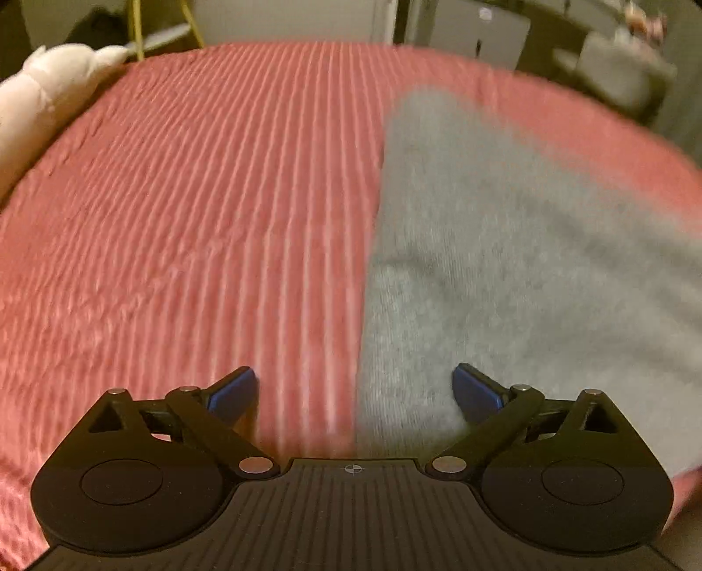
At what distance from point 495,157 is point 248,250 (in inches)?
8.62

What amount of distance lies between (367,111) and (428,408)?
0.262 metres

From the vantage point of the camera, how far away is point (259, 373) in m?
0.158

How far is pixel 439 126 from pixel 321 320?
0.212 meters

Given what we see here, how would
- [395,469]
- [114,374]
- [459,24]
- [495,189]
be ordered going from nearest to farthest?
1. [395,469]
2. [114,374]
3. [495,189]
4. [459,24]

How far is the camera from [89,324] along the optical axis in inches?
6.36

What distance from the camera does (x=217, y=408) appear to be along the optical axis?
0.326 ft

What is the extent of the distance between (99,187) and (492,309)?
30.8cm

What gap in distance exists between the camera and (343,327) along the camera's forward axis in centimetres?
17.3

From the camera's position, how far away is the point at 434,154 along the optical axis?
24.4 cm

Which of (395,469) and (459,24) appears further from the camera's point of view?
(459,24)

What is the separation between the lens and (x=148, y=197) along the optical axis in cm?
20.2

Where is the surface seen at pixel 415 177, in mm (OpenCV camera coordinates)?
(47, -83, 229)

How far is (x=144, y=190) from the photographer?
0.670 ft

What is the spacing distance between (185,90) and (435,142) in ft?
0.914

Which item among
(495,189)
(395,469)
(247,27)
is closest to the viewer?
(395,469)

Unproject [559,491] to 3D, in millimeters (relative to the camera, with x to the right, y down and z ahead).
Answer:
(40, 39, 45)

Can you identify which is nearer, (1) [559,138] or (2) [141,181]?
(2) [141,181]

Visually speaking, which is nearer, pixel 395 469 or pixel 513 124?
pixel 395 469

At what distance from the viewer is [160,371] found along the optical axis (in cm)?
15.4

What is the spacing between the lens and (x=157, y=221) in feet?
0.641

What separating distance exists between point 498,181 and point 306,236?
162mm

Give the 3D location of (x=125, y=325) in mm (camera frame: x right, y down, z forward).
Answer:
(-139, 21, 166)
